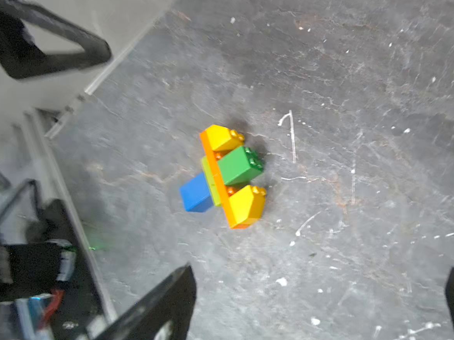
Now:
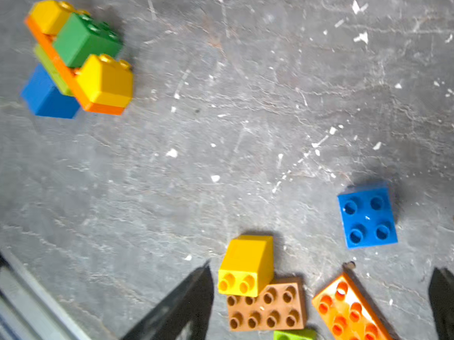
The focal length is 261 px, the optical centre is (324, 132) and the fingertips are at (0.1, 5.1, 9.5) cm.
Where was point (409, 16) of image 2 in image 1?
out of view
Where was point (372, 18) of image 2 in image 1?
out of view
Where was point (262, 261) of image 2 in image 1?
out of view
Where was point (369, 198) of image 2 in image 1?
out of view
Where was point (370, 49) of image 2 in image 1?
out of view
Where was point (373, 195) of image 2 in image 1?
out of view
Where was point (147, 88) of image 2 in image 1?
[273, 215]
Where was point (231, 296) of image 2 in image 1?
out of view
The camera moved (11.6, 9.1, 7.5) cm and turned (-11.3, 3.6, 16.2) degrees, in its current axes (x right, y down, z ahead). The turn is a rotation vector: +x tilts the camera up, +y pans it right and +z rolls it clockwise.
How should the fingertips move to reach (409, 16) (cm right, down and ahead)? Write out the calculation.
In image 1: out of view, so can't triangulate
Depth by eye: about 20.3 cm
Right of the camera: about 6.6 cm
Down from the camera: about -8.4 cm
From the fingertips = (right, down, depth) - fingertips = (6.6, -8.4, 20.3) - (0.1, 5.1, 9.5) = (6.5, -13.5, 10.8) cm
Between the fingers? no
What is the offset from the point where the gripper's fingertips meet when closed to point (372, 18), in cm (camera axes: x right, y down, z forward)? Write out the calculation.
In image 1: out of view, so can't triangulate
Depth by eye: about 21.0 cm
Right of the camera: about 3.9 cm
Down from the camera: about -8.6 cm
From the fingertips = (right, down, depth) - fingertips = (3.9, -8.6, 21.0) - (0.1, 5.1, 9.5) = (3.8, -13.7, 11.5) cm
Between the fingers? no
